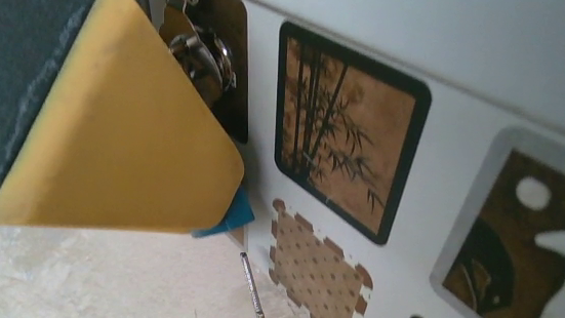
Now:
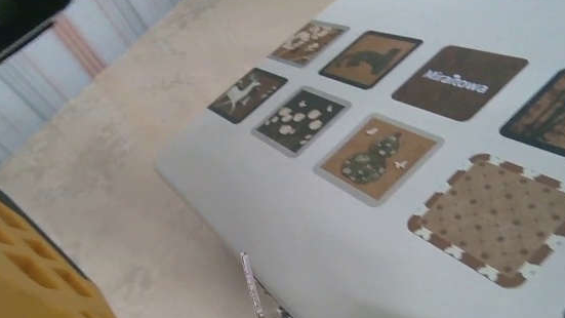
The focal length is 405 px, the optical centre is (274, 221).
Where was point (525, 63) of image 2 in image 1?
out of view
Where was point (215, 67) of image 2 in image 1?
out of view
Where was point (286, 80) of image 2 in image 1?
out of view
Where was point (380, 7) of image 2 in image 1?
out of view
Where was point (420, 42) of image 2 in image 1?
out of view
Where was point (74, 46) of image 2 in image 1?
out of view
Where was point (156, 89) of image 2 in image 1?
out of view
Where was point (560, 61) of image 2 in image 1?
out of view
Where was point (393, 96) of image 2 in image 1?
out of view
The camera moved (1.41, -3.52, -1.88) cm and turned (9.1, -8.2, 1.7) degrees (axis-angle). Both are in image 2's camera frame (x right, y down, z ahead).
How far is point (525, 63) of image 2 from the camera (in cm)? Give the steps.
In image 1: out of view, so can't triangulate
Depth by eye ≈ 15.8 cm
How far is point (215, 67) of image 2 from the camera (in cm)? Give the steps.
In image 1: out of view, so can't triangulate
Depth by eye ≈ 46.6 cm
